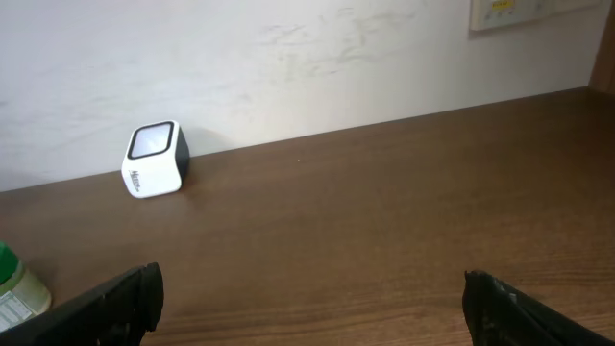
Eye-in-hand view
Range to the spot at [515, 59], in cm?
57.3 centimeters.
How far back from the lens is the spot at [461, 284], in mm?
276 millimeters.
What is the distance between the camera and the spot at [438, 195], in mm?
390 millimeters.
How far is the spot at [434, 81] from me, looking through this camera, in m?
0.586 meters.
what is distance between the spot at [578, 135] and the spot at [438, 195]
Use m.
0.258 meters.
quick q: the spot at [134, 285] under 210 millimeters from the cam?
Yes.
